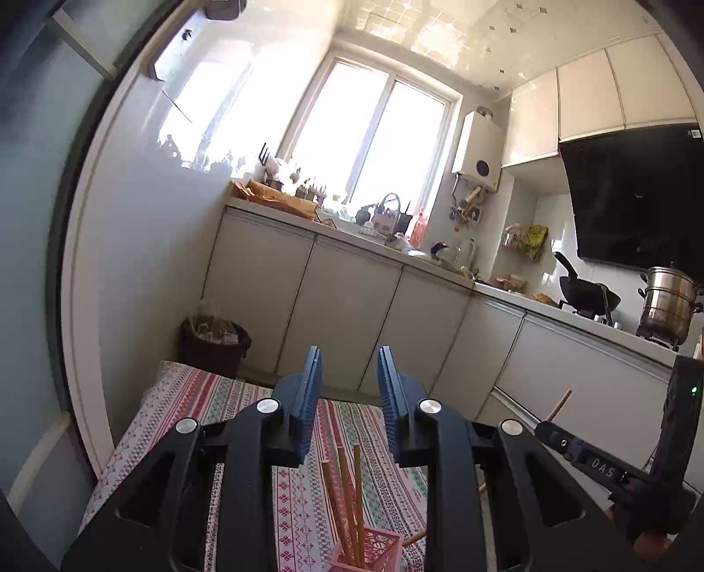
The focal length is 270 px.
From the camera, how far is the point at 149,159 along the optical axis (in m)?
0.36

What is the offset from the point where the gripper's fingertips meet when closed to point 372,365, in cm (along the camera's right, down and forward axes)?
(9.8, 33.0, 110.7)

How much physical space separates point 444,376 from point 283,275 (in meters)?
0.92

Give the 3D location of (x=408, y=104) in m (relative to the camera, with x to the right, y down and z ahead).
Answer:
(0.432, -1.394, 1.687)

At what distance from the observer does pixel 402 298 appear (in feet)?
3.94

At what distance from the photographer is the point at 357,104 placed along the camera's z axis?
64.13 inches

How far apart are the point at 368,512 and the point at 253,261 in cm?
95.4

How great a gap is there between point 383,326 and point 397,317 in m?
0.08

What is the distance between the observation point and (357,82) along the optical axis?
159.3 centimetres

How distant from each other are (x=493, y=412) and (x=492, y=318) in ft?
1.35

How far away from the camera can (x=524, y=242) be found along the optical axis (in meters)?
1.44

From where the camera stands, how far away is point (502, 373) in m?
0.92

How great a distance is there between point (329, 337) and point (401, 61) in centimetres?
199.4

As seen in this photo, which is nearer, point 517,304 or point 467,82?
point 517,304

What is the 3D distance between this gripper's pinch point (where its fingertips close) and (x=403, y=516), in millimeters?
444

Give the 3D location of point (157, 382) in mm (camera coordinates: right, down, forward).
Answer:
(-432, 208, 461)

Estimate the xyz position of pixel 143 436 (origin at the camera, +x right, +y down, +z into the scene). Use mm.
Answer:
(-354, 251, 304)

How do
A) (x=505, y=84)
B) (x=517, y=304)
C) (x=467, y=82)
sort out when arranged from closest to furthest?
(x=517, y=304)
(x=505, y=84)
(x=467, y=82)

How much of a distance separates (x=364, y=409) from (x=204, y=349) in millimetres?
558

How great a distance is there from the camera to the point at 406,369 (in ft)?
4.19

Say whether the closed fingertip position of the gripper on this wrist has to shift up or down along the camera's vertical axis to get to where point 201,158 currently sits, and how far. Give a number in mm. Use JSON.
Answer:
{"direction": "up", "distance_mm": 391}

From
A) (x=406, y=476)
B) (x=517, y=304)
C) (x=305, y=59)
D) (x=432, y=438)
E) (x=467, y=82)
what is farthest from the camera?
(x=467, y=82)

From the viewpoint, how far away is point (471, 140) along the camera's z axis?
4.952 ft

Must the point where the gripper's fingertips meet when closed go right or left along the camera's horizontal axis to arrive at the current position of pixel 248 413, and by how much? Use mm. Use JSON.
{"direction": "left", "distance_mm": 30}

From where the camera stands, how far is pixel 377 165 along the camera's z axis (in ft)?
5.69

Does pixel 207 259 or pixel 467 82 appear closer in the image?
pixel 207 259
